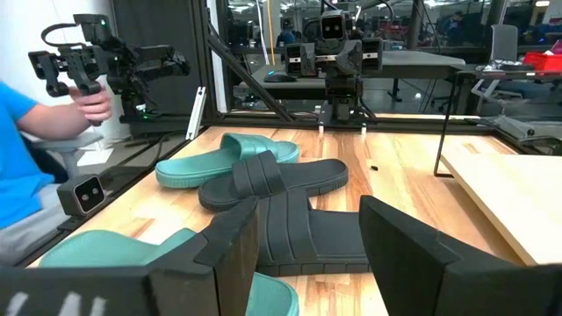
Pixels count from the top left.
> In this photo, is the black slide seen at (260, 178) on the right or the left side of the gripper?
Left.
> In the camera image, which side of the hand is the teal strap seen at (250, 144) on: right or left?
Left.
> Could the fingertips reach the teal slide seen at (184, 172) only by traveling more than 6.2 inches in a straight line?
Yes.
